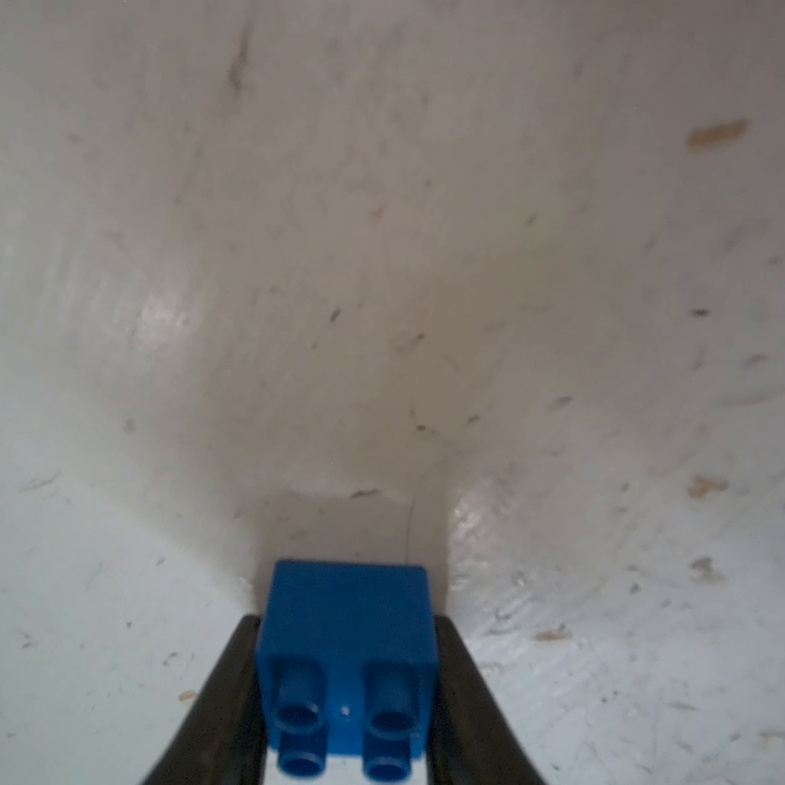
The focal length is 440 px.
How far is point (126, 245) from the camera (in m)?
0.064
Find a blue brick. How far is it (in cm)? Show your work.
Pixel: (345, 647)
Edges: (258, 667), (435, 675)
Size in the image = √((435 - 258)² + (675 - 667)²) = 177 px
Real size ≈ 3.1 cm
Depth = focal length × real size / size in the image = 440 × 3.1 / 177 = 7.7 cm
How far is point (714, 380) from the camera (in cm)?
6.8
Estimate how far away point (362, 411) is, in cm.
7.4
